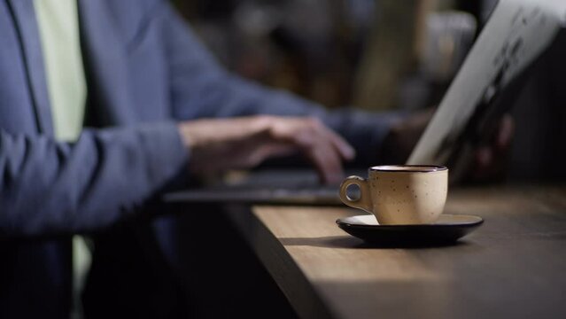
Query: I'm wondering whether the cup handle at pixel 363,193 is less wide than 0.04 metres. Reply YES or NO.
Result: YES
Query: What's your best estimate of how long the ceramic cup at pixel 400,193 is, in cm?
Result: Best guess, 9.1 centimetres.
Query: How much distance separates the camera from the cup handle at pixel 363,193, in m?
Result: About 1.291 metres from the camera.
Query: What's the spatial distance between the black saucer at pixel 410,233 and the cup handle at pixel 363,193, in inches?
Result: Roughly 3.7 inches.
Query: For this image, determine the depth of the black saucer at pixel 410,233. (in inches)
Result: 47.6 inches.
